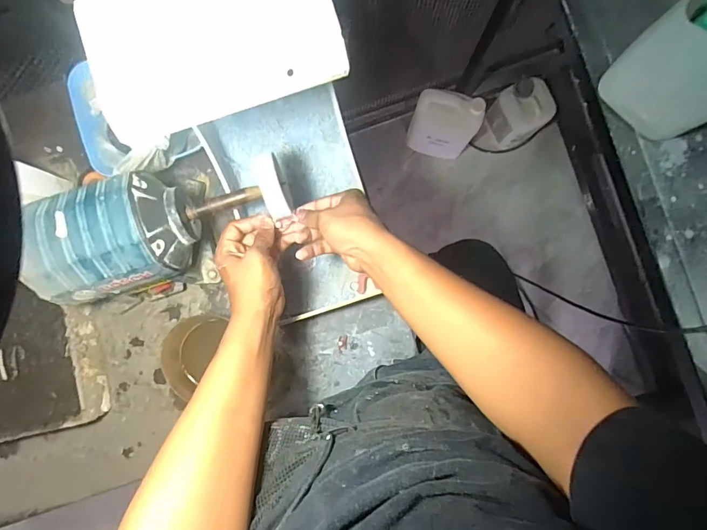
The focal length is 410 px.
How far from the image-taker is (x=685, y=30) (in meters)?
0.510

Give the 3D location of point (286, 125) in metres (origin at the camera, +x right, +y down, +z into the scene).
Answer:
(-0.099, -0.205, 0.610)

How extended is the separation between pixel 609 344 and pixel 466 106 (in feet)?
2.766

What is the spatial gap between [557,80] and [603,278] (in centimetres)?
58.7

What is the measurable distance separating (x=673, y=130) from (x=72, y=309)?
2.896 ft

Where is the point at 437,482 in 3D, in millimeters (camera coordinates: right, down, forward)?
(58, 149, 284)

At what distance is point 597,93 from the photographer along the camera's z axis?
0.645 m

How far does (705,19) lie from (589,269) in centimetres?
90.2

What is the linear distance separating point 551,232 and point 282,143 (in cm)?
104.8

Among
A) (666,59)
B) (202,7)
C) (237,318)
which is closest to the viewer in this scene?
(202,7)

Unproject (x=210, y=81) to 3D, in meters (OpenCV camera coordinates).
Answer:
(-0.116, -0.149, 0.337)

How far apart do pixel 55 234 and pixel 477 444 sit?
476 millimetres

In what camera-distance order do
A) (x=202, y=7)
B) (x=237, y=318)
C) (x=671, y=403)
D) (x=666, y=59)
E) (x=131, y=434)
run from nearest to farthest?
(x=202, y=7) → (x=237, y=318) → (x=666, y=59) → (x=131, y=434) → (x=671, y=403)

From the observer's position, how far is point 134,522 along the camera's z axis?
0.323 metres

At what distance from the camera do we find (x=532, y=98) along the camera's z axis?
1.159 meters

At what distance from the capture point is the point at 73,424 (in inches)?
22.59

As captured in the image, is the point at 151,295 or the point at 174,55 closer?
the point at 174,55

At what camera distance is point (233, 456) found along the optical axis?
37.9cm

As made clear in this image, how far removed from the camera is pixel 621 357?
126.8 cm

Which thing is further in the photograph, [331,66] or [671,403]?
[671,403]

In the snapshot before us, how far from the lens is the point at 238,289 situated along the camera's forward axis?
1.508 ft

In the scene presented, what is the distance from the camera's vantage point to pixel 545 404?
0.324m

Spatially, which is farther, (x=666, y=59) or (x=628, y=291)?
(x=628, y=291)
